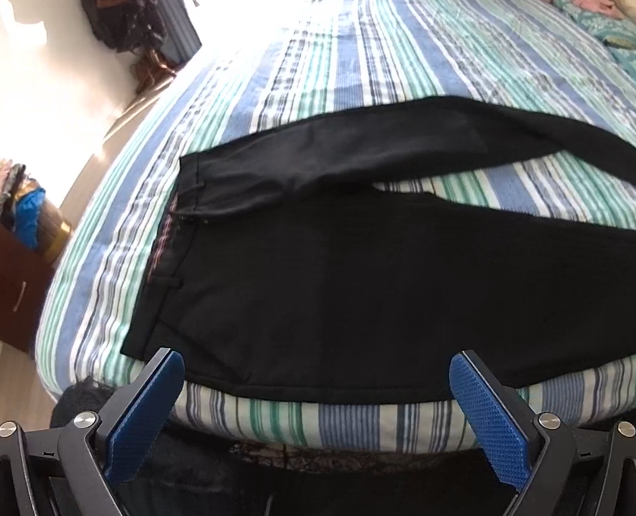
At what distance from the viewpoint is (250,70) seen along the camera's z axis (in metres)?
0.687

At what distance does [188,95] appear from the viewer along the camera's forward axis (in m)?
0.690

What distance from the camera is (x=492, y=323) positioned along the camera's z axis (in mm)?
259

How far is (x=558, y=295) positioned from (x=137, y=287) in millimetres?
497

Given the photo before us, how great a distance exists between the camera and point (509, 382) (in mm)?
226

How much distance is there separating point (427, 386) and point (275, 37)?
1.005 m

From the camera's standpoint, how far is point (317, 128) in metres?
0.479

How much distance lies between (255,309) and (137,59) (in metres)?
2.676

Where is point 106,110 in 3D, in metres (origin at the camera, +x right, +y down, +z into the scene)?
(-1.540, -1.081, 1.783)

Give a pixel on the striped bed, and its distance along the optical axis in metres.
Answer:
[397,47], 0.644 metres

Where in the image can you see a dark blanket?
(319, 514)

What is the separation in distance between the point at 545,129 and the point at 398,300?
406 mm

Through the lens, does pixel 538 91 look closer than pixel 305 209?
No

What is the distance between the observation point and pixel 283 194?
0.373m

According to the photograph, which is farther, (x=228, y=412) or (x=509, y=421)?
(x=228, y=412)

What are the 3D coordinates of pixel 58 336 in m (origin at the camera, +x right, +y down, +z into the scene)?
(-0.401, 0.121, 0.364)

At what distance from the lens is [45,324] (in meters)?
0.386

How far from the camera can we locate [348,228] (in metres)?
0.343

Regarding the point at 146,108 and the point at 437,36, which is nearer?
the point at 437,36
